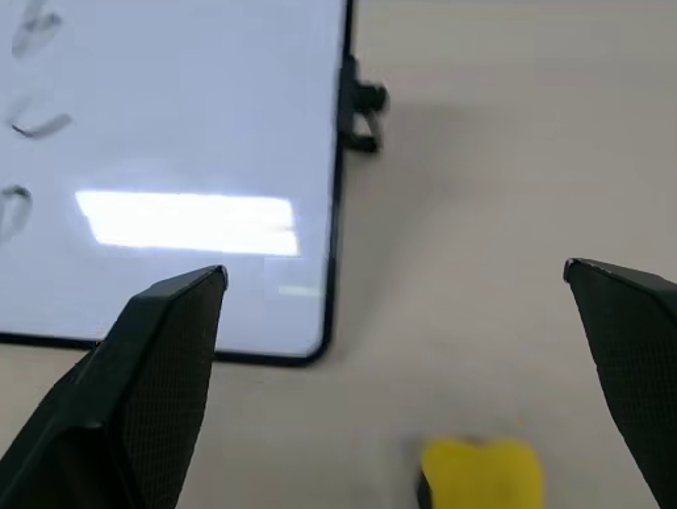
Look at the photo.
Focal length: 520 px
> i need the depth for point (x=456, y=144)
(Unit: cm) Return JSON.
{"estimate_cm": 27.4}
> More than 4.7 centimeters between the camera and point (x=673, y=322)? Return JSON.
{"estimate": true}
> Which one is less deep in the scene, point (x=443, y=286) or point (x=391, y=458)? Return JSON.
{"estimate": "point (x=391, y=458)"}
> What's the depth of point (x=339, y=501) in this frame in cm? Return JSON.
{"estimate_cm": 17.3}
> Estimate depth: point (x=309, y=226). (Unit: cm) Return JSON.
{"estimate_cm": 20.2}
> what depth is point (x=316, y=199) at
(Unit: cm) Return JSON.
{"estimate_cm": 20.3}
